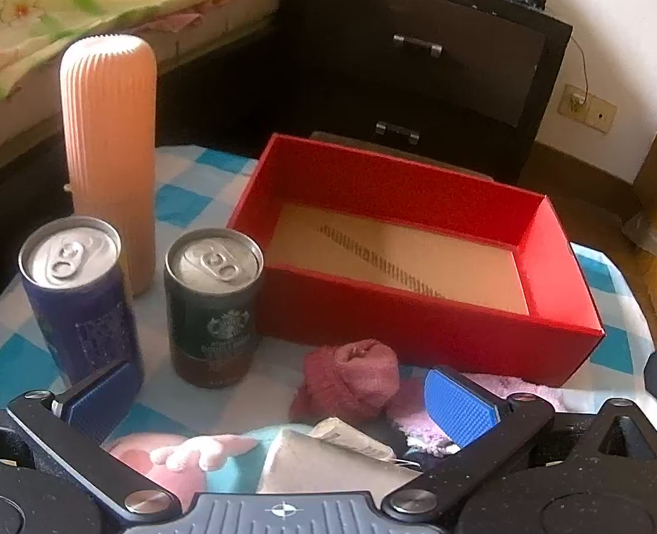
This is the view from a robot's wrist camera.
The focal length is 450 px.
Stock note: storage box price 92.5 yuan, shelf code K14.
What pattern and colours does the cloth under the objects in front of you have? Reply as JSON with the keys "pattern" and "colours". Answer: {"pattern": "checked", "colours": ["blue", "white"]}
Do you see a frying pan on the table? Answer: No, I don't see a frying pan on the table.
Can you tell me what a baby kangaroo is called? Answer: A baby kangaroo is called a joey.
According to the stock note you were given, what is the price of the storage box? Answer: 92.5 yuan
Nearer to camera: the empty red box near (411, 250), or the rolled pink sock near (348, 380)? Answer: the rolled pink sock
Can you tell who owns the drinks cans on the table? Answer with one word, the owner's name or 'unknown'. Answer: Unknown
